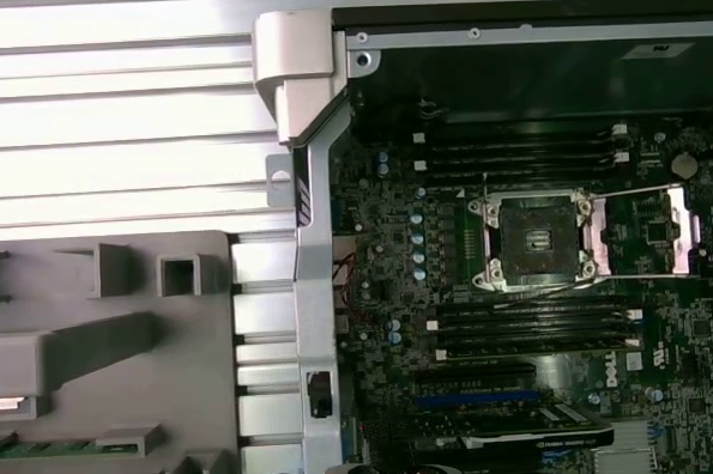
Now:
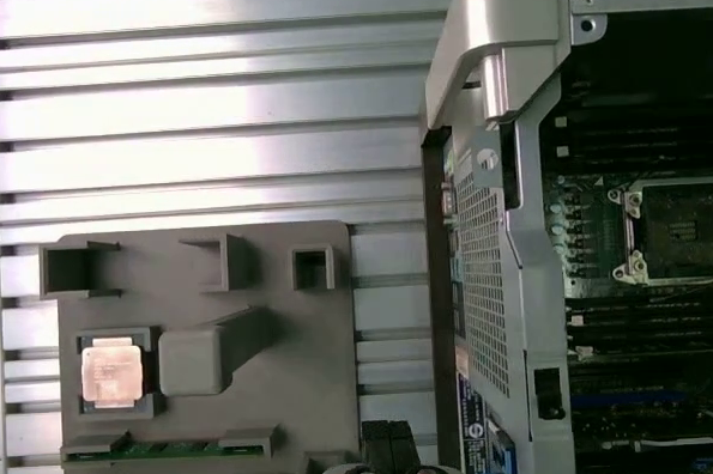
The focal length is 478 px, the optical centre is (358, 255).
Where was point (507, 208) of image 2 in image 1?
[299, 226]
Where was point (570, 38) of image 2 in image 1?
[347, 72]
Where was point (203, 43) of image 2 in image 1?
[92, 60]
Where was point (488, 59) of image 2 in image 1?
[277, 89]
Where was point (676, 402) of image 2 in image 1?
[523, 402]
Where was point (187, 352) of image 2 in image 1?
[11, 357]
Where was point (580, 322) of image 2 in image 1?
[435, 327]
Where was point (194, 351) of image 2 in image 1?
[18, 355]
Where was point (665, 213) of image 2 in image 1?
[521, 224]
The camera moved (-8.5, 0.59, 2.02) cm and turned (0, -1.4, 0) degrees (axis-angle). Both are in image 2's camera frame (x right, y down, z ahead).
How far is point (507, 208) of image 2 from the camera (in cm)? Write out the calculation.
Same point in image 1: (299, 226)
Lens distortion: small
With the camera's turn undone = (299, 226) rotated by (0, 1.4, 0) degrees = (311, 226)
Disparity in x = 311 - 507 = -196 px
Pixels from centre = 311 - 358 = -47 px
Depth = (focal length * move right - pixels from centre * move ahead) / disparity = (478 * (-8.5) - (-47) * 2.02) / (-196) = (-4063 - (-94.94)) / (-196) = -3968.06 / (-196) = 20.2 cm
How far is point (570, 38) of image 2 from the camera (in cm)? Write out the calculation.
Same point in image 1: (347, 72)
Lens distortion: small
With the camera's turn undone = (347, 72) rotated by (0, 1.4, 0) degrees = (359, 72)
Disparity in x = 359 - 570 = -211 px
Pixels from centre = 359 - 358 = 1 px
Depth = (focal length * move right - pixels from centre * move ahead) / disparity = (478 * (-8.5) - 1 * 2.02) / (-211) = (-4063 - 2.02) / (-211) = -4065.02 / (-211) = 19.3 cm
